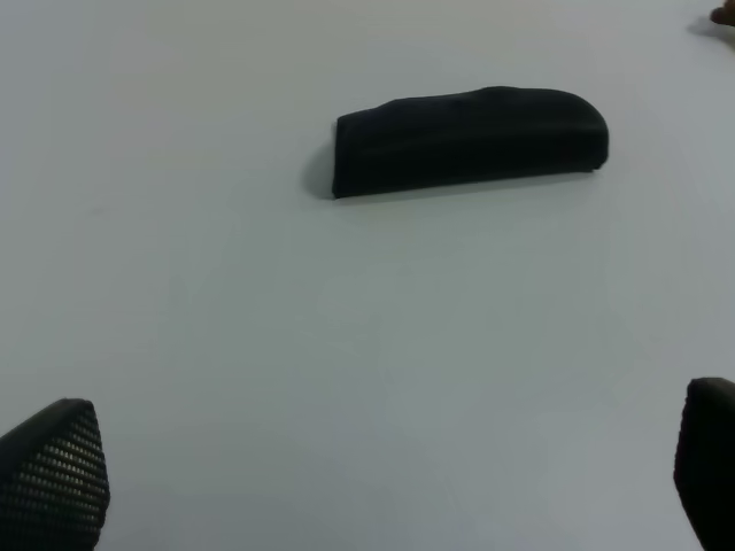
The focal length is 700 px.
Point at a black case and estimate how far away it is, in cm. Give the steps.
Location: (464, 139)
Opposite edges: (321, 153), (605, 122)
Apparent size = √((605 − 321)² + (153 − 122)²) = 286 px
Physical size ≈ 18.7 cm
Depth = focal length × physical size ÷ apparent size = 700 × 18.7 ÷ 286 = 45.8 cm
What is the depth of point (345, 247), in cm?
43.7
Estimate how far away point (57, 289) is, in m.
0.417
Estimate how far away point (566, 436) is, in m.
0.371
